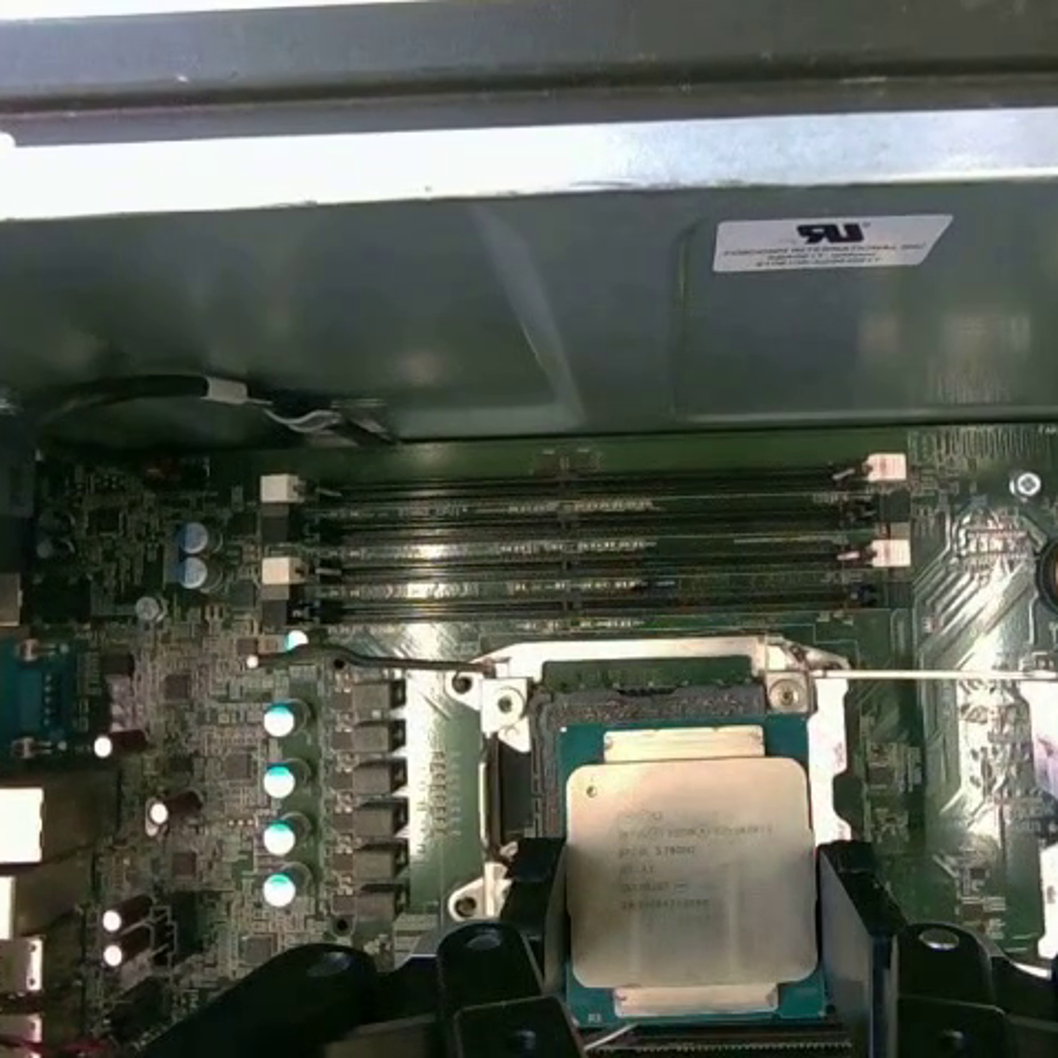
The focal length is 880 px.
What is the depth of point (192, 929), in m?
0.221
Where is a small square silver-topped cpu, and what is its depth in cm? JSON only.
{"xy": [688, 849], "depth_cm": 15.3}
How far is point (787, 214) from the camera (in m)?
0.111
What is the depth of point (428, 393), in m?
0.197
